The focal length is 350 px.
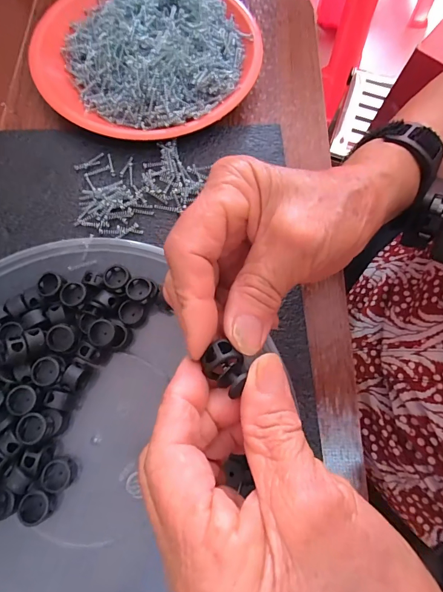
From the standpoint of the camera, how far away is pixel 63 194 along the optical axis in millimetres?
270

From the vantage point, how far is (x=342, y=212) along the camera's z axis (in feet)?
0.493

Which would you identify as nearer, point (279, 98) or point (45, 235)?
point (45, 235)

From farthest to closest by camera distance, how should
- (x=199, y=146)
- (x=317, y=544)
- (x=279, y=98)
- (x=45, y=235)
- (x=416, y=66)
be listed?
1. (x=416, y=66)
2. (x=279, y=98)
3. (x=199, y=146)
4. (x=45, y=235)
5. (x=317, y=544)

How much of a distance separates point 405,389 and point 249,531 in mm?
209

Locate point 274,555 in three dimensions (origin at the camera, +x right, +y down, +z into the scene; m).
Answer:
(0.015, 0.073, 0.105)

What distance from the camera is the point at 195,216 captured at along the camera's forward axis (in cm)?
14.5

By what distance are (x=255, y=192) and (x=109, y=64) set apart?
23.1 cm

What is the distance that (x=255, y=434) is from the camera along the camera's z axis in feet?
0.448

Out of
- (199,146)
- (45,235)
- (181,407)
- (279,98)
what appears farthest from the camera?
(279,98)

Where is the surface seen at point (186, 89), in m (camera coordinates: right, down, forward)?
(-0.028, -0.168, 0.276)

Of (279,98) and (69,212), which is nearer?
(69,212)

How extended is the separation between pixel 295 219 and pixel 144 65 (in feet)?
0.716

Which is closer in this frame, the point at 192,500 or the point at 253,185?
the point at 192,500

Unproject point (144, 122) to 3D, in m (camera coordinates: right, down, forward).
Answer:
(-0.063, -0.141, 0.279)

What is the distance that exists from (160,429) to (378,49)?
1.311 metres

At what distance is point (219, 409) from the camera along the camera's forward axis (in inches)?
5.95

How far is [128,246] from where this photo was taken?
8.82 inches

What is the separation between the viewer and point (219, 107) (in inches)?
10.93

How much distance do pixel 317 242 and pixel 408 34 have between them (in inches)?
50.26

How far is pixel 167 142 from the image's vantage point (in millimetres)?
275

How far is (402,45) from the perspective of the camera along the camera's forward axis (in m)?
1.034

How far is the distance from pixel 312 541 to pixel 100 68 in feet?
1.137
